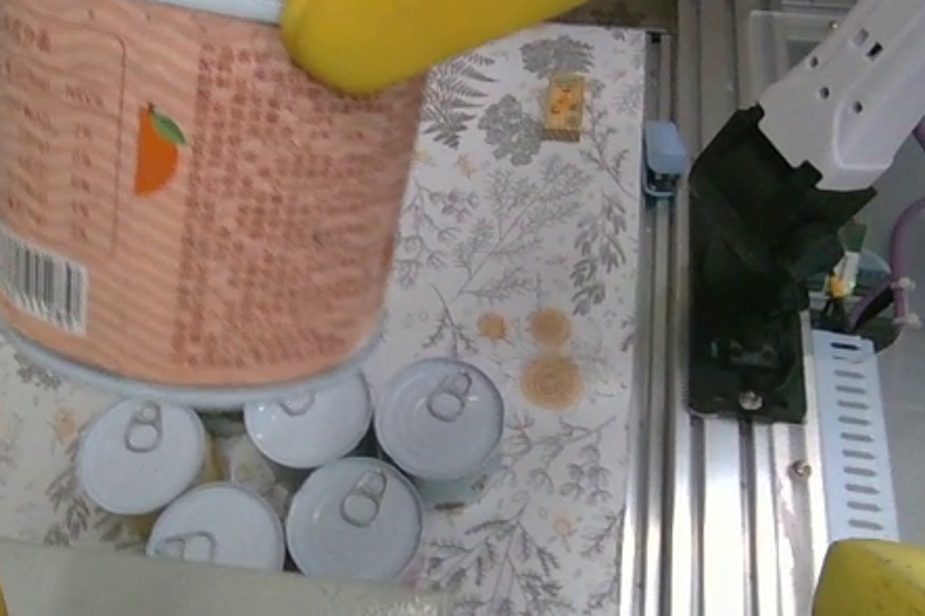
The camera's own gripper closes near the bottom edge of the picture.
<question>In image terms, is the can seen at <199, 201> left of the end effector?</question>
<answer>yep</answer>
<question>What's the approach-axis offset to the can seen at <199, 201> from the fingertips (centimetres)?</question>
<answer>Approximately 4.0 centimetres.</answer>
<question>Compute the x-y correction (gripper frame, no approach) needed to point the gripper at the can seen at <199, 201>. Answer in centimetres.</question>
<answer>Left: 3.0 centimetres; up: 3.3 centimetres.</answer>
